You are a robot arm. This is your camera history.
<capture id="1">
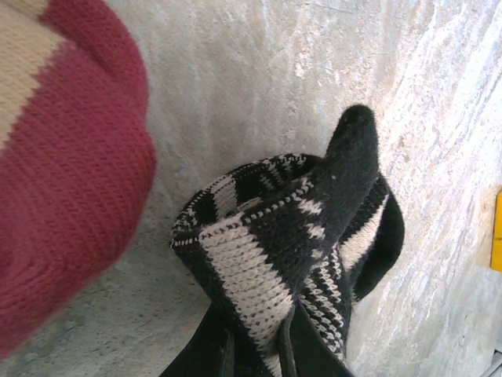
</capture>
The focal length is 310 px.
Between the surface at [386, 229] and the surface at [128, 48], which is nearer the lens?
the surface at [128, 48]
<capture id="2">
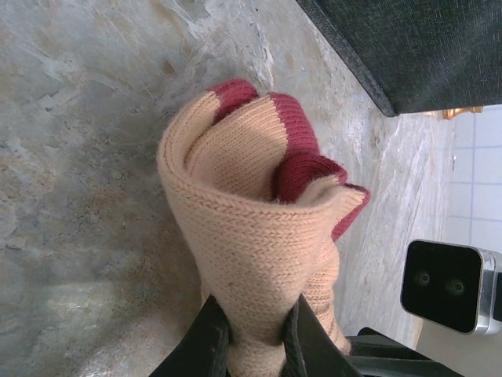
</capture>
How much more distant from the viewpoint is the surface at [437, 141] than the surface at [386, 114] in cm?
16.9 cm
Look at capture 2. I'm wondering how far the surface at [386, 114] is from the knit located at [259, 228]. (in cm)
23.3 cm
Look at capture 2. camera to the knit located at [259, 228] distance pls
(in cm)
6.0 cm
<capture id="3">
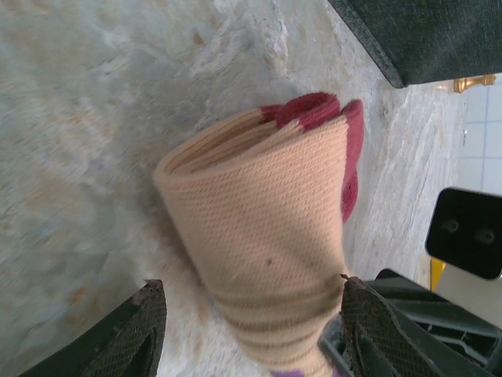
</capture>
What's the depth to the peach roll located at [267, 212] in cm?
8.7 cm
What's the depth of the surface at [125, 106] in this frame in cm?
9.4 cm
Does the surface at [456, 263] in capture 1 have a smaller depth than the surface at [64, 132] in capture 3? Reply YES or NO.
NO
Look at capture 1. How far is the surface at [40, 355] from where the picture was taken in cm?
8.4 cm
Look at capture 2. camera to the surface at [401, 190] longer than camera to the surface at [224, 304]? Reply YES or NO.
YES
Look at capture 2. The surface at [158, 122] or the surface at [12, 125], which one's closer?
the surface at [12, 125]
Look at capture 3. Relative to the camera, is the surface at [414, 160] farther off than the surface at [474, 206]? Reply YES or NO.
YES
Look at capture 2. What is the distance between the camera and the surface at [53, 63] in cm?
7.4 cm
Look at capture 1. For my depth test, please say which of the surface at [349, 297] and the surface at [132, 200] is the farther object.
the surface at [349, 297]
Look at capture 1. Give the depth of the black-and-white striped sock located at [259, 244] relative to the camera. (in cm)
6.2 cm
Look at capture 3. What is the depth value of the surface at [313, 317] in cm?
10.0 cm
